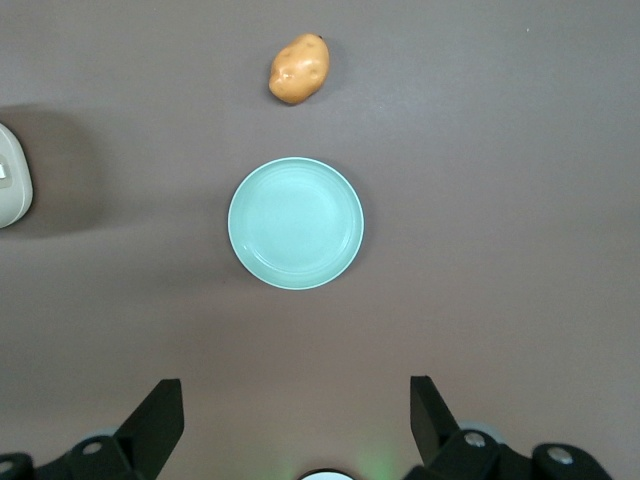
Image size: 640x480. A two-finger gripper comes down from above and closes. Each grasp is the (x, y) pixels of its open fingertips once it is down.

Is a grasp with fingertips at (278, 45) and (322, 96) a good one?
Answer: Yes

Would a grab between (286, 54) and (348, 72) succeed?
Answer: No

